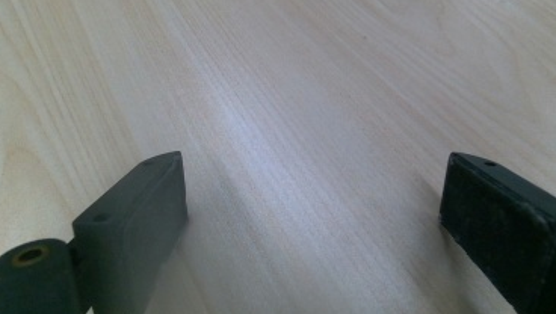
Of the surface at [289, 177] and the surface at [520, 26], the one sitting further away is the surface at [520, 26].
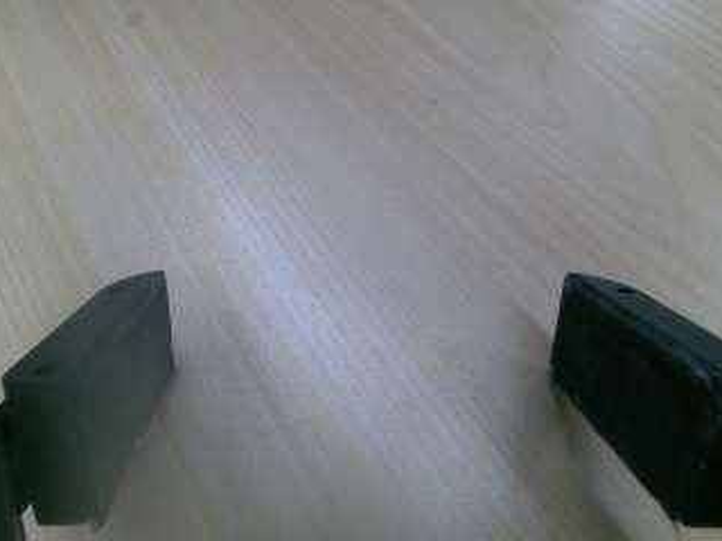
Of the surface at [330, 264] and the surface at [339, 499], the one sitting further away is the surface at [330, 264].
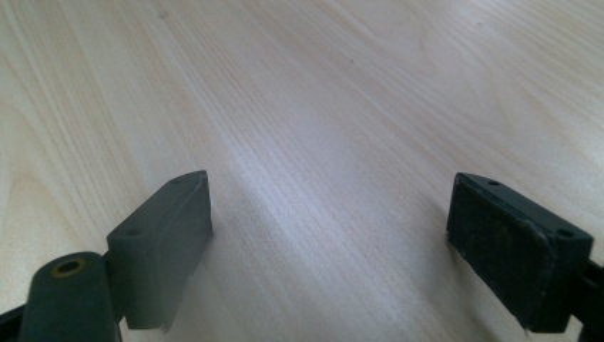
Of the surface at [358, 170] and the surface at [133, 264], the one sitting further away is the surface at [358, 170].
